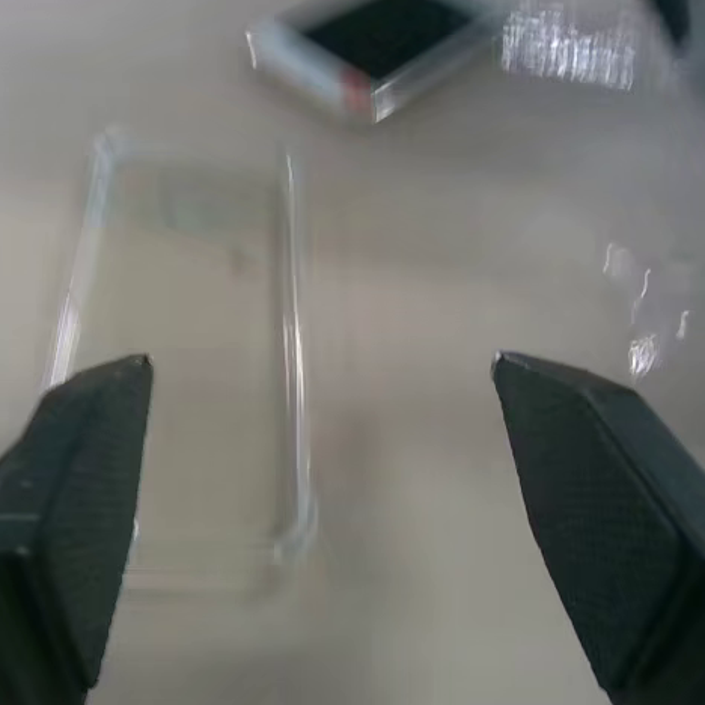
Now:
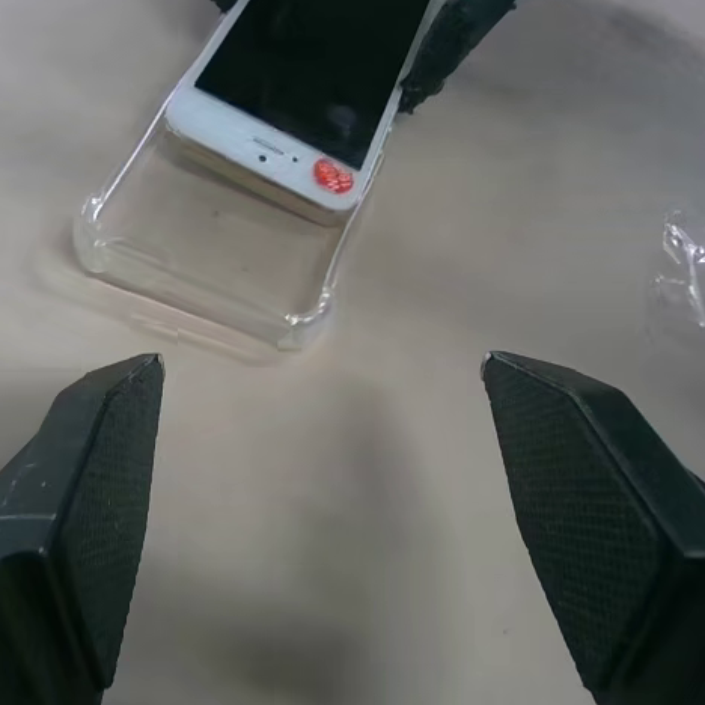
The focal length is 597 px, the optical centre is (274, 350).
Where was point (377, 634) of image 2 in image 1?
out of view
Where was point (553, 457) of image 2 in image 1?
on the gripper
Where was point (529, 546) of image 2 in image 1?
on the gripper
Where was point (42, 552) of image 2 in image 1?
on the gripper
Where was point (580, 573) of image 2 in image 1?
on the gripper
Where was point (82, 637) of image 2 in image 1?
on the gripper
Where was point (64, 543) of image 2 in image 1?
on the gripper
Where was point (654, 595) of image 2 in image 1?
on the gripper
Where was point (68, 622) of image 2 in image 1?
on the gripper
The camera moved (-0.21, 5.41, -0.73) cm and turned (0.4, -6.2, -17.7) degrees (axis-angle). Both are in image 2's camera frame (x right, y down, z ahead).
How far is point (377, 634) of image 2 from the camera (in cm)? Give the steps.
Match in image 1: out of view, so can't triangulate
Depth ~ 10.3 cm
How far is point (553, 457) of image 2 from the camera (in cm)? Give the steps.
Match in image 1: it moves with the camera, so can't triangulate
Depth ~ 7.7 cm
